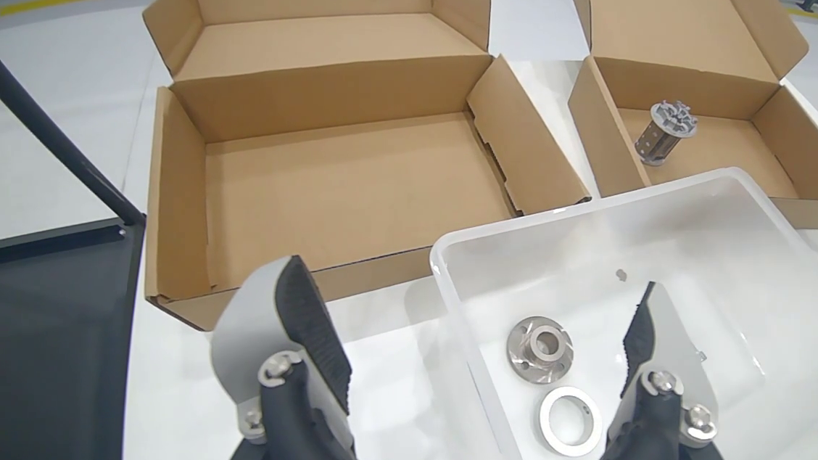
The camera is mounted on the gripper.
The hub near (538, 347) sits 11.5 inches from the camera.
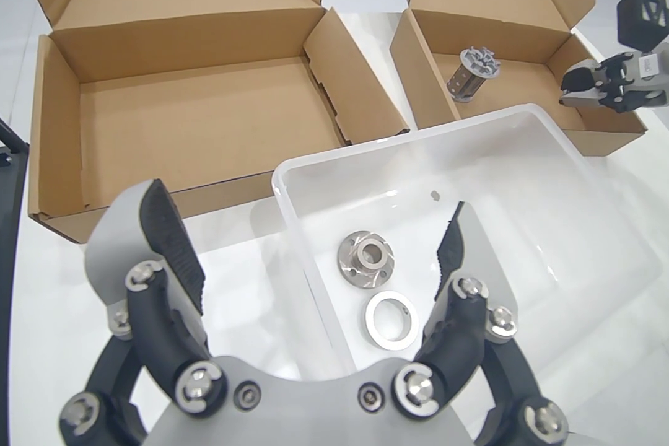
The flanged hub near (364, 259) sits 11.2 inches from the camera.
